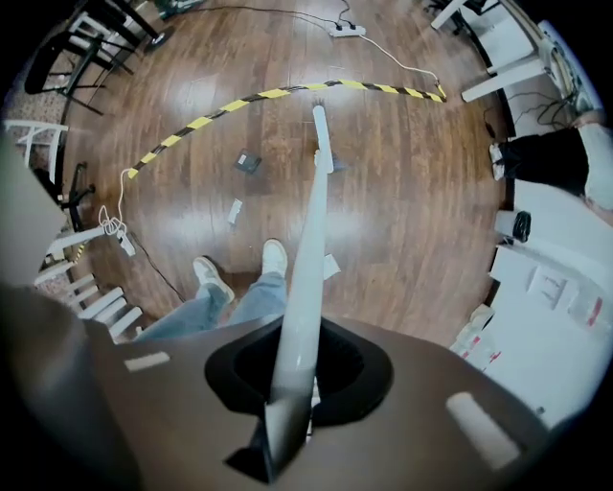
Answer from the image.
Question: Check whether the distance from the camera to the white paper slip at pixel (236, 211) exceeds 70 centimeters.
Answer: nope

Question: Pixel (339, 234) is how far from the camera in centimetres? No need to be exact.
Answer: 61 centimeters

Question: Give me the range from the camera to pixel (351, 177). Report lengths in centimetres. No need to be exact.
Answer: 55 centimeters

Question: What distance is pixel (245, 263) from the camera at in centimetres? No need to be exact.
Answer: 63 centimeters

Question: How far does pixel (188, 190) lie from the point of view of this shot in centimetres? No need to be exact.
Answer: 53 centimeters

